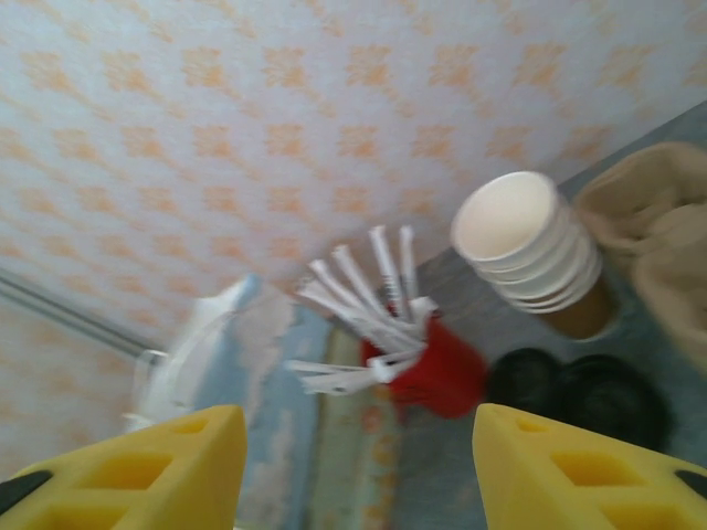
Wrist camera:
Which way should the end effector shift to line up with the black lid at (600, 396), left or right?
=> right
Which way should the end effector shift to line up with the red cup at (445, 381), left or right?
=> right
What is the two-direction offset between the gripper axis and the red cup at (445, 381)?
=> 0.091 meters to the right, 0.235 meters down
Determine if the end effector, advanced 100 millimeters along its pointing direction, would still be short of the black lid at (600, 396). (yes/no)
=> yes
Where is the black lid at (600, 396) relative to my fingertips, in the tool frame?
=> 0.207 meters to the right, 0.193 meters down, 0.211 meters forward
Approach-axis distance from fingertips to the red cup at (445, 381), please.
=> approximately 0.279 meters
